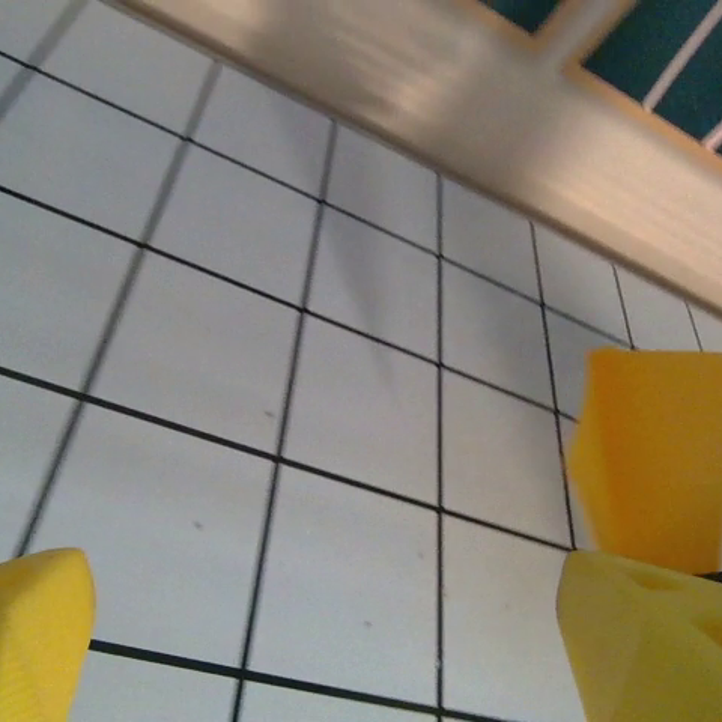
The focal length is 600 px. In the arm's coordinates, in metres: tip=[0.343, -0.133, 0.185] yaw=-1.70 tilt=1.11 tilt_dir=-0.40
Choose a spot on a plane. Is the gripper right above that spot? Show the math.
Plane: pixel (658, 453)
Spot straight below the gripper: (107, 680)
Error right in the image ≈ 0.191 m
Error up in the image ≈ 0.084 m
Image right, in the arm's axes = (cos(yaw), sin(yaw)) = (cos(-1.70), sin(-1.70)) = (-0.129, -0.992)
Image up, in the arm's axes = (-sin(yaw), cos(yaw)) = (0.992, -0.129)
Move = error right × image right + error up × image up = 0.191 × (-0.129, -0.992) + 0.084 × (0.992, -0.129) = (0.059, -0.200) m
New position = tip + move = (0.343, -0.133) + (0.059, -0.200) = (0.402, -0.333) m
Distance to move = √(0.059² + (-0.200)²) = 0.209 m
Lined up (within 0.02 m)? 0.209 ≥ 0.02, so no
